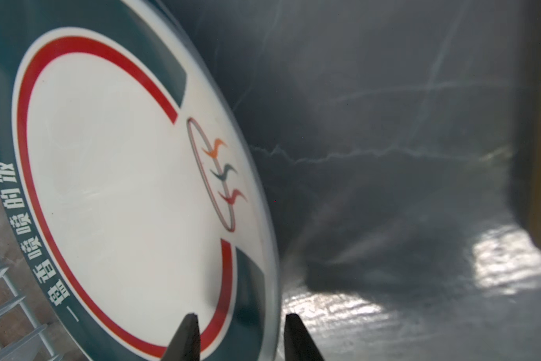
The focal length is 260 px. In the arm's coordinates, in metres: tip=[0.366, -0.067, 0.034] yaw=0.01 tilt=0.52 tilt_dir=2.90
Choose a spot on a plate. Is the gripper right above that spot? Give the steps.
Plate: pixel (131, 192)
Spot straight below the gripper: (243, 327)
Error right in the image ≈ -0.060 m
Error up in the image ≈ 0.035 m
Image right, in the arm's axes = (cos(yaw), sin(yaw)) = (cos(0.01), sin(0.01)) = (1.000, 0.010)
Image up, in the arm's axes = (-sin(yaw), cos(yaw)) = (-0.010, 1.000)
Move = error right * image right + error up * image up = -0.060 * (1.000, 0.010) + 0.035 * (-0.010, 1.000) = (-0.060, 0.034) m
Goal = tip + move = (0.366, -0.067) + (-0.060, 0.034) = (0.306, -0.033) m
Length of the move = sqrt((-0.060)^2 + 0.034^2) = 0.069 m
Lined up (within 0.02 m)? 0.069 >= 0.02, so no
